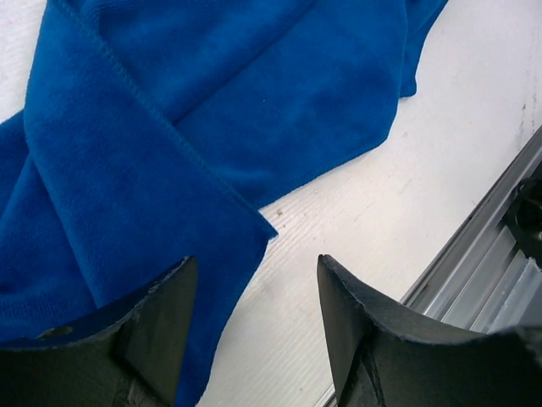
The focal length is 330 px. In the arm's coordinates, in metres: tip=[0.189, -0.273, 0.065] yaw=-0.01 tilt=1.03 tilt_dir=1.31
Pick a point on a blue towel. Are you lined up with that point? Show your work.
Blue towel: pixel (178, 114)
Going straight down, the gripper lands at: (227, 258)
Gap right in the picture ≈ -0.033 m
Gap up in the picture ≈ 0.082 m
Picture right, in the arm's axes = (cos(yaw), sin(yaw)) = (cos(-0.01), sin(-0.01)) = (1.000, -0.010)
Picture up, in the arm's axes = (-sin(yaw), cos(yaw)) = (0.010, 1.000)
Move = gap right × picture right + gap up × picture up = -0.033 × (1.000, -0.010) + 0.082 × (0.010, 1.000) = (-0.032, 0.082) m
Target = tip + move = (0.189, -0.273) + (-0.032, 0.082) = (0.157, -0.191) m
Length of the move = √((-0.032)² + 0.082²) = 0.088 m
Lined up (within 0.02 m)? 0.088 ≥ 0.02, so no
